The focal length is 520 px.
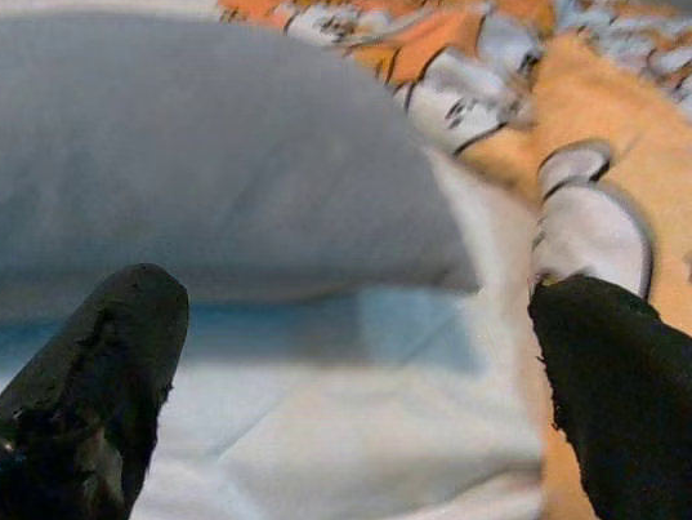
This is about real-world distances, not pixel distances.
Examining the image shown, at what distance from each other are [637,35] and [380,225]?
825mm

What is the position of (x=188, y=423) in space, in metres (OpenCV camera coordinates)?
(-0.089, 0.093, 0.296)

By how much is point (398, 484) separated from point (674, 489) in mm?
243

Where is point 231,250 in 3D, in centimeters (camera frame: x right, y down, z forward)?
(-5.4, -0.4, 24.8)

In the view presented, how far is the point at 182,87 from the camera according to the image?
0.256 meters

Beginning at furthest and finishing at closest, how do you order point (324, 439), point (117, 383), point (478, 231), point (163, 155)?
point (478, 231), point (324, 439), point (163, 155), point (117, 383)

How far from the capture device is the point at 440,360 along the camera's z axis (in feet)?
1.073

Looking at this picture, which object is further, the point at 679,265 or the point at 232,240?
the point at 679,265

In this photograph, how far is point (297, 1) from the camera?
2.854 feet

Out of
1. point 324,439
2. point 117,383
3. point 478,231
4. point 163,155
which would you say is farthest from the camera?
point 478,231

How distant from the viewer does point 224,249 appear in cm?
24.7

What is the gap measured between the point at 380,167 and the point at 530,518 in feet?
0.655

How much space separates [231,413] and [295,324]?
6.9 cm

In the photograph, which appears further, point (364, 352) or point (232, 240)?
point (364, 352)

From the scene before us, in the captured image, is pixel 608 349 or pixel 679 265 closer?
pixel 608 349

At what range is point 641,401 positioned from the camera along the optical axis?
74 millimetres

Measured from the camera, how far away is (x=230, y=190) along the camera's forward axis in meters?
0.243

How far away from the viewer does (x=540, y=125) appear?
45.9 centimetres

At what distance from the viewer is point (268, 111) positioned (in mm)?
265

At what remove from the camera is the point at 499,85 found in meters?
0.533

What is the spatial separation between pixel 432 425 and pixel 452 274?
8.7 centimetres

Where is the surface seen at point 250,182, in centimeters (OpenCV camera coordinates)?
(-4.5, -3.6, 24.7)

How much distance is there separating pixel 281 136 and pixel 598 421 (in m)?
0.210
